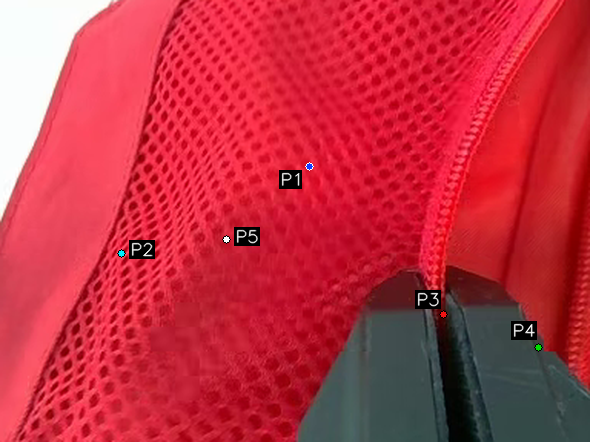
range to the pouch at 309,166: 11.7 centimetres
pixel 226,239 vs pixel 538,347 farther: pixel 226,239
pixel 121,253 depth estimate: 13.5 centimetres
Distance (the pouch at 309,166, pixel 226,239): 2.1 centimetres
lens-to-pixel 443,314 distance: 7.8 centimetres
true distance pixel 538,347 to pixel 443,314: 1.5 centimetres
